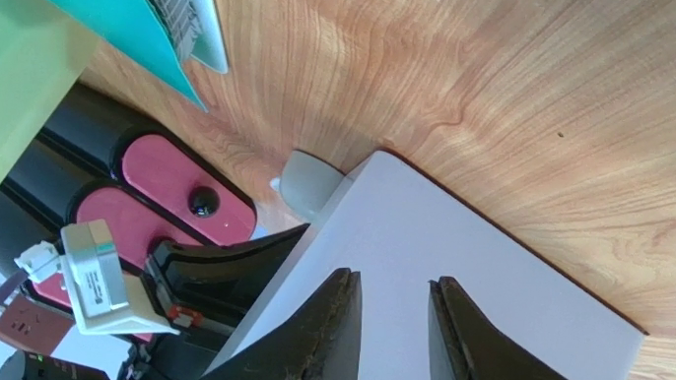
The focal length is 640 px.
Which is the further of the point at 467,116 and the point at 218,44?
the point at 218,44

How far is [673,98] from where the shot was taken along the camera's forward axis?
4.64 inches

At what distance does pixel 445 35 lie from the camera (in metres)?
0.151

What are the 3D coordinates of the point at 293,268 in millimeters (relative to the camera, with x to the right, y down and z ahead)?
(-16, 30, 247)

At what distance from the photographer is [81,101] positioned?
0.621 meters

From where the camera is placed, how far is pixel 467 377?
0.079 m

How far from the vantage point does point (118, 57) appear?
42.6 cm

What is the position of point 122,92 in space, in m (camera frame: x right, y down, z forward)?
(-0.179, -0.082, 0.551)

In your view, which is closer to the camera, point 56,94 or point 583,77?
point 583,77

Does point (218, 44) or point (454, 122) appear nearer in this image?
point (454, 122)

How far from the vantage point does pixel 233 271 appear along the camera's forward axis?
393mm

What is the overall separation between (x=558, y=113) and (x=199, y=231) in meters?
0.532

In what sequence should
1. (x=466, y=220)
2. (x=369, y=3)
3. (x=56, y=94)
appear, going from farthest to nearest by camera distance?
(x=56, y=94)
(x=466, y=220)
(x=369, y=3)

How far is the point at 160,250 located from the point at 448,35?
12.16 inches

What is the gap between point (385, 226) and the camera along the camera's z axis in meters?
0.249

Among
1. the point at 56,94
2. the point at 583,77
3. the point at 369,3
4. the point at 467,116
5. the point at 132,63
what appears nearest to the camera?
the point at 583,77

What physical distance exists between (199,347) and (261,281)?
5.4cm

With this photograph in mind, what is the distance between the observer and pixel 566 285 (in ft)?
0.839

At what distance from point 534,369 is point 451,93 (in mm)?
107

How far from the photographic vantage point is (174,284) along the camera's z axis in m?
0.374

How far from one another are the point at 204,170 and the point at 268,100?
0.342 meters

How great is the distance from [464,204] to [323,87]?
7.5 centimetres

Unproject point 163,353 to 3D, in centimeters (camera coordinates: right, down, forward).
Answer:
(-10.4, 9.9, 39.1)
